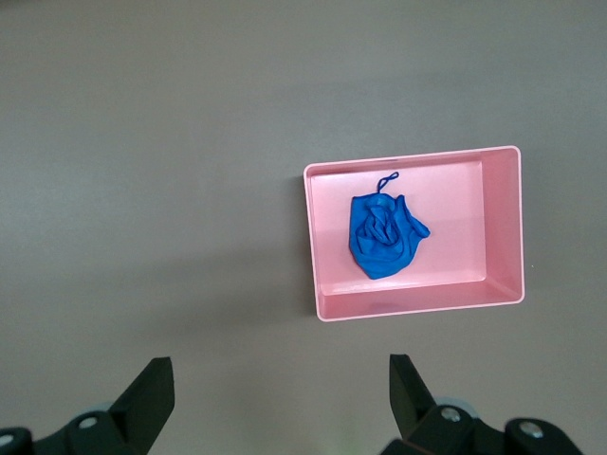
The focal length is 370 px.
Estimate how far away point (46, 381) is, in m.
0.684
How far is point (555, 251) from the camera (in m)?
0.651
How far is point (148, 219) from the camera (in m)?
0.648
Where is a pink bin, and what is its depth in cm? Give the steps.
Position in the image: (462, 193)
Edge pixels: (311, 243), (521, 224)
Span in the image = sqrt((521 - 311)**2 + (243 - 224)**2) = 211 px
Real span ~ 33.3 cm
Distance = focal length * real span / span in the image = 370 * 33.3 / 211 = 58.4 cm
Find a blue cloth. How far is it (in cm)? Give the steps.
Position in the image: (386, 234)
Edge pixels: (365, 195), (404, 267)
Span in the image = sqrt((404 - 365)**2 + (267 - 195)**2) = 82 px
Real span ~ 13.9 cm
Distance = focal length * real span / span in the image = 370 * 13.9 / 82 = 62.7 cm
